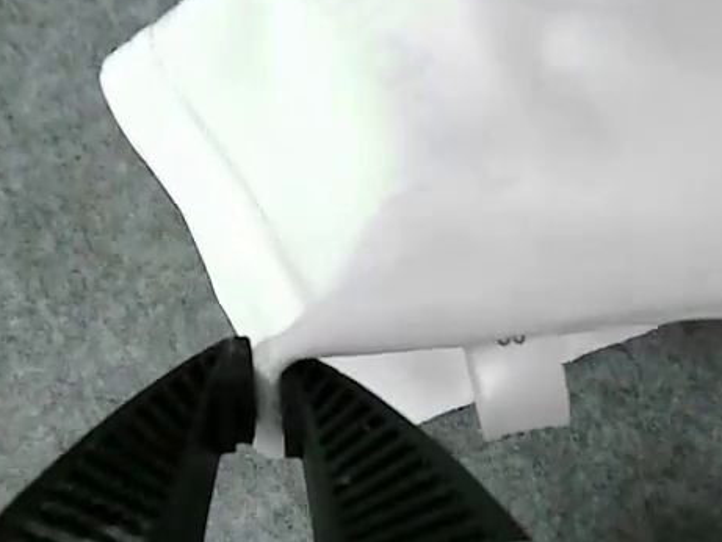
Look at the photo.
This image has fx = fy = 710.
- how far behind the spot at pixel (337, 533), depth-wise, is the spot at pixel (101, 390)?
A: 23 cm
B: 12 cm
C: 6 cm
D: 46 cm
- B
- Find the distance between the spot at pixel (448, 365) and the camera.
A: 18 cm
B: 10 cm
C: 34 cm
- A
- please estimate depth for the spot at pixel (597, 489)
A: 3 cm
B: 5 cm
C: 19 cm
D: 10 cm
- C
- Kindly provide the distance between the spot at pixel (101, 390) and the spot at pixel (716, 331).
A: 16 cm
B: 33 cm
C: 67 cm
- A
